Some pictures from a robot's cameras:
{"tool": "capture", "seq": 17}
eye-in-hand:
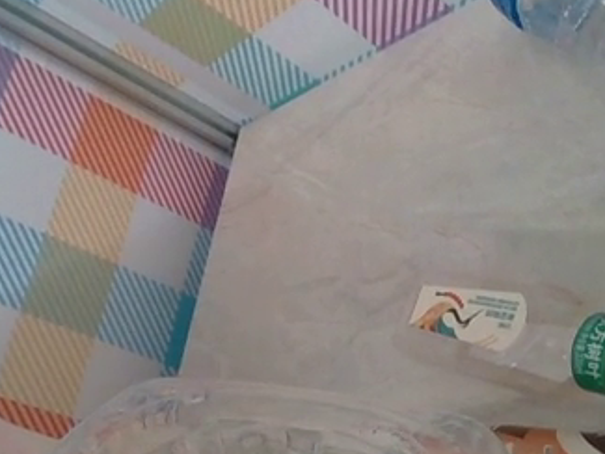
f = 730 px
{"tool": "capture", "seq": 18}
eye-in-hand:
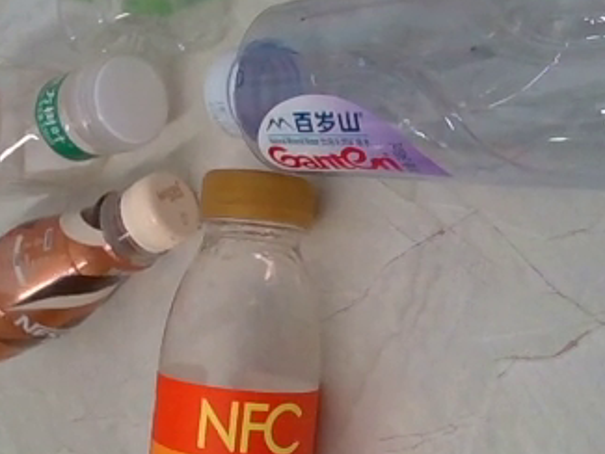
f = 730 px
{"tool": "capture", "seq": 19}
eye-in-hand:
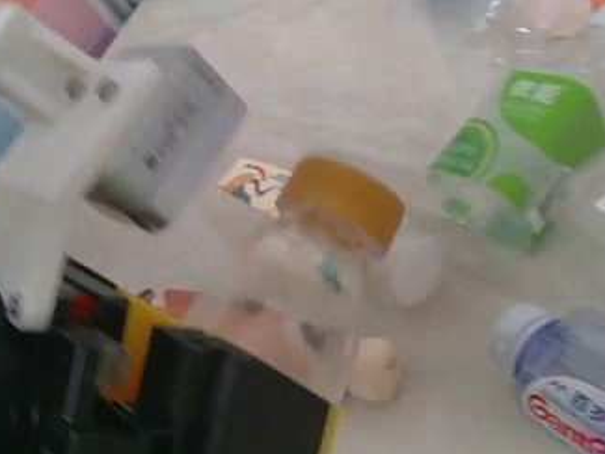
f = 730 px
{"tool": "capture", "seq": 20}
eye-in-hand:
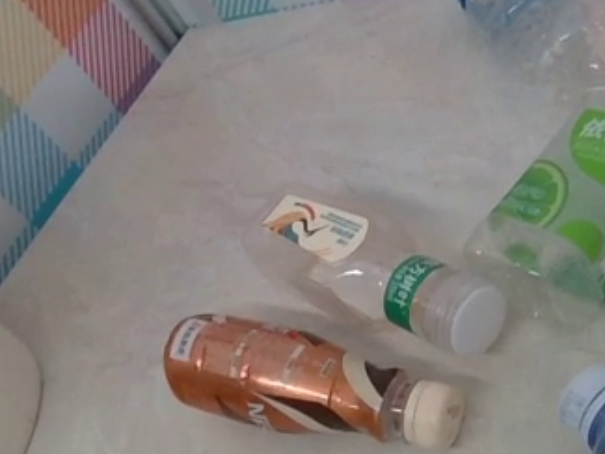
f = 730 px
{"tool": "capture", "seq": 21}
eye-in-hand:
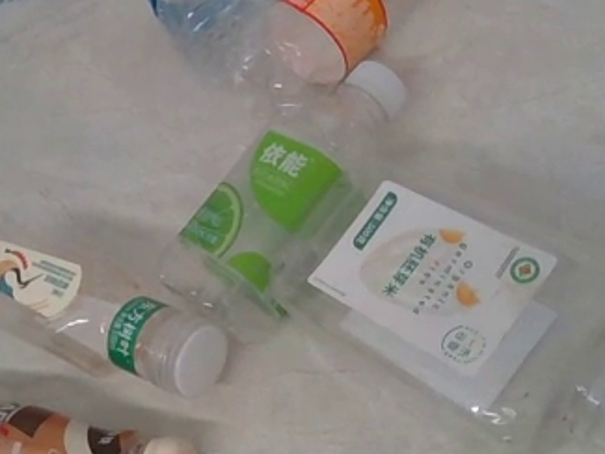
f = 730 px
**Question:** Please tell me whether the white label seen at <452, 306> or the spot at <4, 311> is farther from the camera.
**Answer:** spot at <4, 311>

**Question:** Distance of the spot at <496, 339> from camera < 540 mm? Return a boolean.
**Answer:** True

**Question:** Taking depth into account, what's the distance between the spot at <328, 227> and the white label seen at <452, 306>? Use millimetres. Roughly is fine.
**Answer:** 79

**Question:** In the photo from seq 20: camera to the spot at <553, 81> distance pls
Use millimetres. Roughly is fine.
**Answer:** 456

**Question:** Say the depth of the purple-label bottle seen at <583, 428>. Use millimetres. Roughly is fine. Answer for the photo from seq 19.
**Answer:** 281

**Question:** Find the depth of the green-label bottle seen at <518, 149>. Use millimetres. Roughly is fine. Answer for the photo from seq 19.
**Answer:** 375

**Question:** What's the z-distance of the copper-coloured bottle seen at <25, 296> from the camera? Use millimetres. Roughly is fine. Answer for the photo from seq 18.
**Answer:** 325

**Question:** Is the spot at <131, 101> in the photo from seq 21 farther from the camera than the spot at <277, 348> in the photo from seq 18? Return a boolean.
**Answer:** True

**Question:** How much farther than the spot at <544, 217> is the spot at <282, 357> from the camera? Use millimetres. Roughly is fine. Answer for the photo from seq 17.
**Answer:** 146

